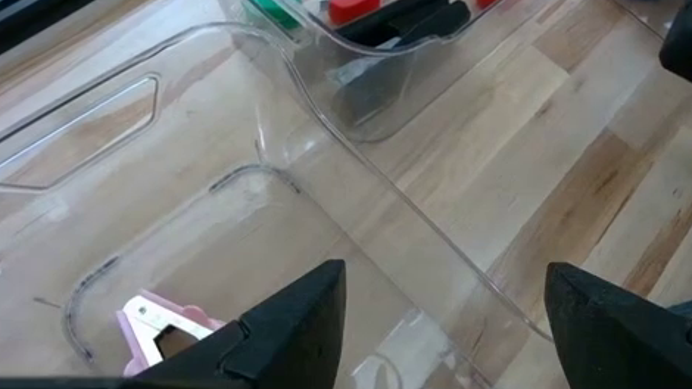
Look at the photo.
Query: I need to center on the pink remover located at (156, 327). Shift left or right?
Result: Left, I think.
Query: How much more must the gripper move forward for its fingers to be level with the pink remover located at (156, 327) (m)?
Result: I'd say 0.113m.
